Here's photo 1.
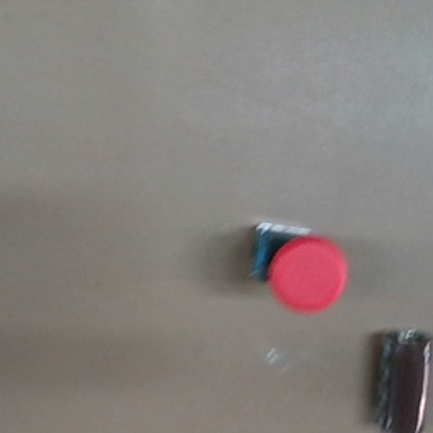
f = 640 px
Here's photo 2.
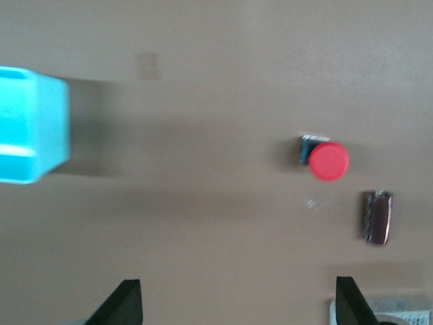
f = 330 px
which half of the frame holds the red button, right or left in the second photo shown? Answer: Right
